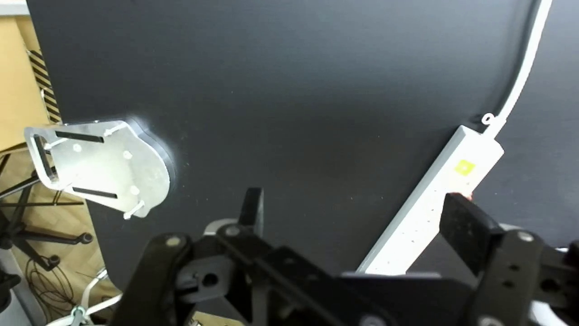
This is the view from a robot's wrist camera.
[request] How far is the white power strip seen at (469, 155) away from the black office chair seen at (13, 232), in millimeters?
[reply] 2635 mm
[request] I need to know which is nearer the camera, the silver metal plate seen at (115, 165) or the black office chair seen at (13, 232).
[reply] the silver metal plate
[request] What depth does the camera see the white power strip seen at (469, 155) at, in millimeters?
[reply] 424 mm
